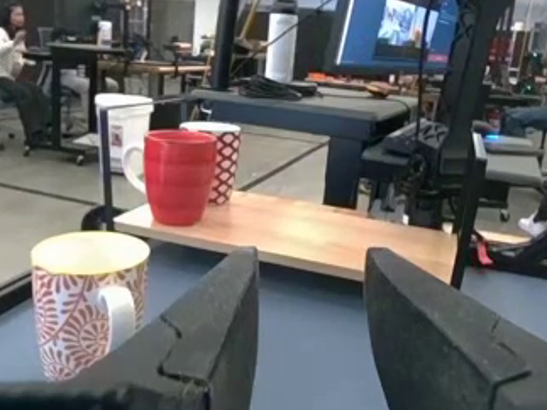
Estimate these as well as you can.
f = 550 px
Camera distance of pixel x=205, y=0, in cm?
Roughly 521.7 cm.

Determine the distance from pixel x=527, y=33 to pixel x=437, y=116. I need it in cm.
408.4 cm

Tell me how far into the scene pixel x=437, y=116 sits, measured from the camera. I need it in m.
0.732 m.

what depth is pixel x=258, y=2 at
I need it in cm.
I'd say 137.2 cm.

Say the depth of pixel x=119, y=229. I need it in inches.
Roughly 26.1 in.

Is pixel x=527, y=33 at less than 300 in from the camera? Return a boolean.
true

